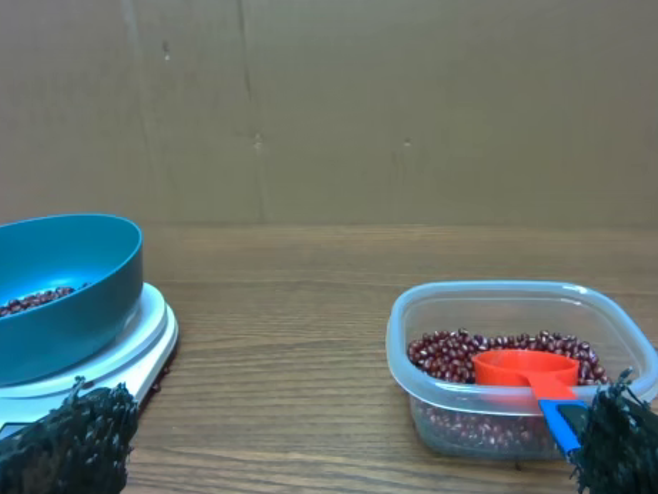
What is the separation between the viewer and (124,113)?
2.008 feet

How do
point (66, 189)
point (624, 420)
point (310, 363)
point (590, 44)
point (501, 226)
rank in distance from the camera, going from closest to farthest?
point (624, 420), point (310, 363), point (590, 44), point (501, 226), point (66, 189)

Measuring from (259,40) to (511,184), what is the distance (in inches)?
14.06

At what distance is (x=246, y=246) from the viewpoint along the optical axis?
1.948 ft

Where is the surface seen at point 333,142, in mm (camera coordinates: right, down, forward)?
(7, -133, 589)

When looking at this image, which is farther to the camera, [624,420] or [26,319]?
[26,319]

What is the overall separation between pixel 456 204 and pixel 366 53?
0.221m

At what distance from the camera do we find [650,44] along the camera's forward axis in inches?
19.17

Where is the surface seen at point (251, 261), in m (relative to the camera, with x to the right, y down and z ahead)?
(-0.089, 0.018, 0.553)

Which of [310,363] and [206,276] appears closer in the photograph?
[310,363]

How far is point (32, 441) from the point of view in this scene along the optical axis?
0.232 feet

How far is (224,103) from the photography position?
587mm

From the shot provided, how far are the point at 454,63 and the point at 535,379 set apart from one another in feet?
1.310

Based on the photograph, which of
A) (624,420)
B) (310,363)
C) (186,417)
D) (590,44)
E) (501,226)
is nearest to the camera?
(624,420)

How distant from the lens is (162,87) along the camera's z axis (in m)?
0.589

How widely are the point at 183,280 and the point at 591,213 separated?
1.683 ft

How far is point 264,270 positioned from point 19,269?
22.6cm

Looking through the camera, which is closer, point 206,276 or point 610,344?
point 610,344

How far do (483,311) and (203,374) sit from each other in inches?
8.94

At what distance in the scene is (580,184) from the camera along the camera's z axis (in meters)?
0.567

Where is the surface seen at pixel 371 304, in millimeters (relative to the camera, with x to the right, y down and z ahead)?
(43, 57, 458)

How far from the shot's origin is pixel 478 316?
34.2cm

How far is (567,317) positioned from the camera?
0.330 m
